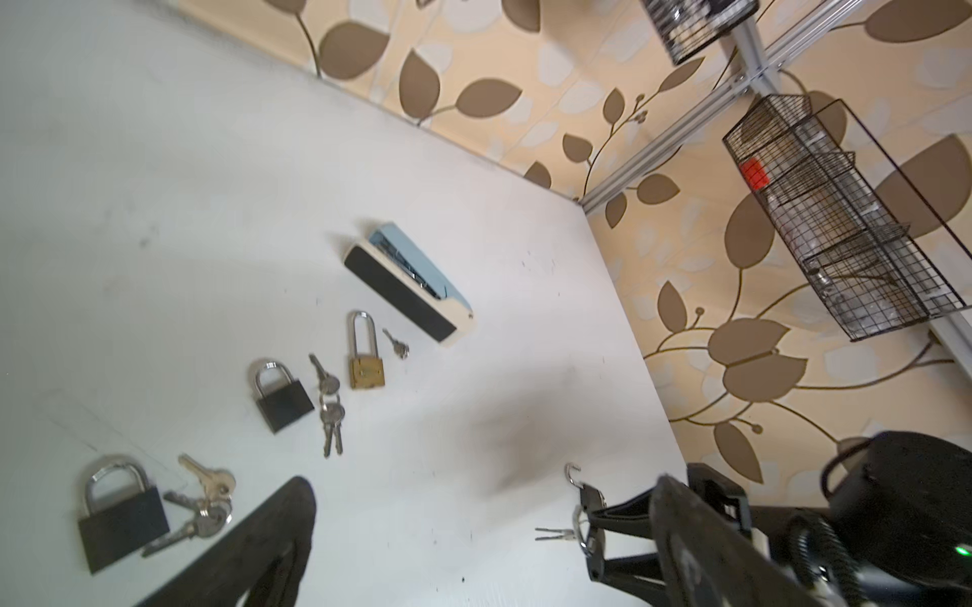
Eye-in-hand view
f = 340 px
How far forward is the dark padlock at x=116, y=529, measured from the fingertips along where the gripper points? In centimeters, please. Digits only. 5.8
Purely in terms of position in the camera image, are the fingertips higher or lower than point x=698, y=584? higher
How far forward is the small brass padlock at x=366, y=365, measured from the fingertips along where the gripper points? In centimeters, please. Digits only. 20.2
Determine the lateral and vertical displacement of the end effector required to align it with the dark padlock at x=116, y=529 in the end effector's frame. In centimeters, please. left by 20.6 and down by 10.4
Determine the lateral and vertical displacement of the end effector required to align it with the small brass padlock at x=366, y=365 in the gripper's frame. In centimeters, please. left by 10.9 and down by 10.5
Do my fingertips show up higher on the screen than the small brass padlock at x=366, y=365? no
